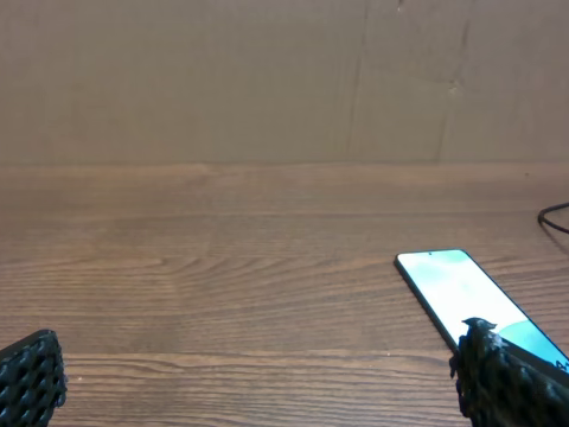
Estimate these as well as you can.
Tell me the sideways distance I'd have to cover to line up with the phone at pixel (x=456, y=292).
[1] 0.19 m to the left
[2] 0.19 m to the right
2
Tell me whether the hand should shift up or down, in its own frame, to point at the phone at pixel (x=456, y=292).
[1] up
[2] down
2
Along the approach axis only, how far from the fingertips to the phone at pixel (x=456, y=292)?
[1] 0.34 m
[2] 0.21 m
2
